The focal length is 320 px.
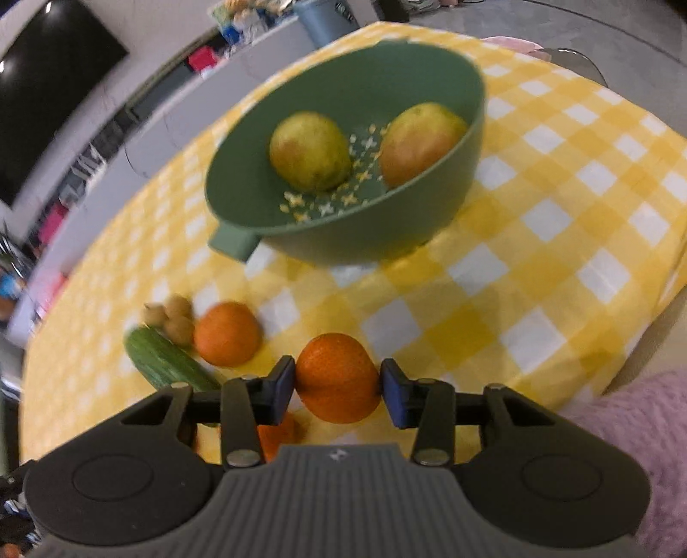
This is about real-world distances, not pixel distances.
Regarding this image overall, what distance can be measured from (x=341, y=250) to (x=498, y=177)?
13.2 cm

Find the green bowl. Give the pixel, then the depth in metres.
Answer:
[365, 245], 0.153 metres

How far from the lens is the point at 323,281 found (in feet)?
0.71

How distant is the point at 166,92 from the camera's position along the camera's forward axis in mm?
1387

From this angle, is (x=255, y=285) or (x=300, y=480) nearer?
(x=300, y=480)

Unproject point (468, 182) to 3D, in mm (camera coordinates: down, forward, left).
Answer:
(-56, 153, -68)

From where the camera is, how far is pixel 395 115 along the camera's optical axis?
0.24 meters

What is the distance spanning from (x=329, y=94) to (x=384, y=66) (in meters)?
0.06

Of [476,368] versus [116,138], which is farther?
[116,138]

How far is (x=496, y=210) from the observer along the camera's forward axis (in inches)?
7.29

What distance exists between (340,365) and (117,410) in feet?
0.93

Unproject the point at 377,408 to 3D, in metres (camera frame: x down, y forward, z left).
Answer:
(0.065, 0.165, -0.021)

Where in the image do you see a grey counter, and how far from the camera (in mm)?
[142, 142], 1260 mm

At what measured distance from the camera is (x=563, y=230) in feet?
0.52

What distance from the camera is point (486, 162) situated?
0.672 ft

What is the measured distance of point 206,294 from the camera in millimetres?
265

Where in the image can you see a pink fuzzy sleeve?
(636, 429)

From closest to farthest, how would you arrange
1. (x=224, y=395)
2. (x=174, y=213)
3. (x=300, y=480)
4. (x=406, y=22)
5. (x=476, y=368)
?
(x=300, y=480), (x=224, y=395), (x=476, y=368), (x=174, y=213), (x=406, y=22)

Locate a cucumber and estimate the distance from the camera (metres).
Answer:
(168, 361), 0.206 metres

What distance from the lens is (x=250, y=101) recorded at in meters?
0.45

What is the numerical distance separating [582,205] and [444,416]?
179 mm
